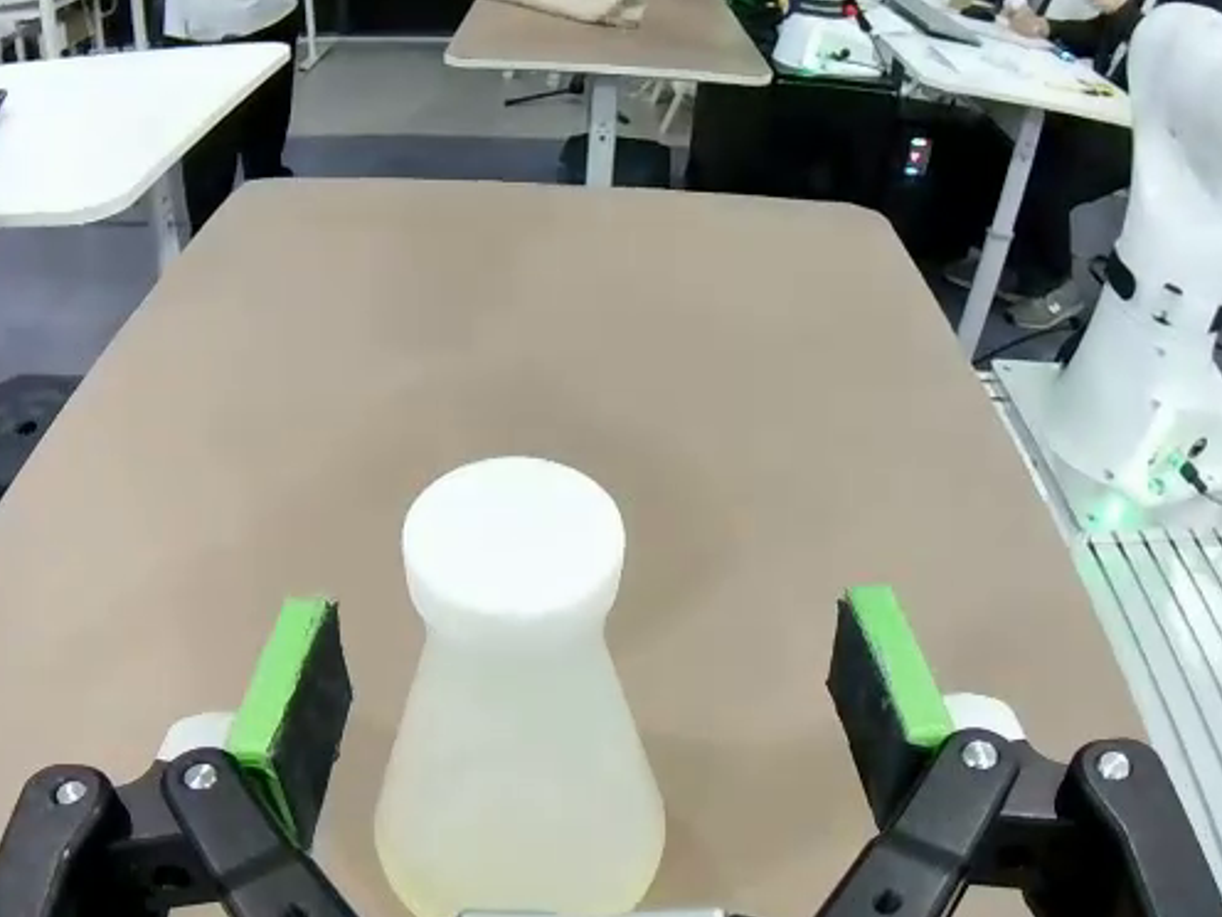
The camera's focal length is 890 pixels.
Side to side, the width of the white round cap at (511, 536) is about 1.9 inches.
From the viewpoint of this photo, the white round cap at (511, 536) is 7.8 inches away.
The estimated depth of the translucent conical flask at (516, 804) from the camera is 8.2 inches.
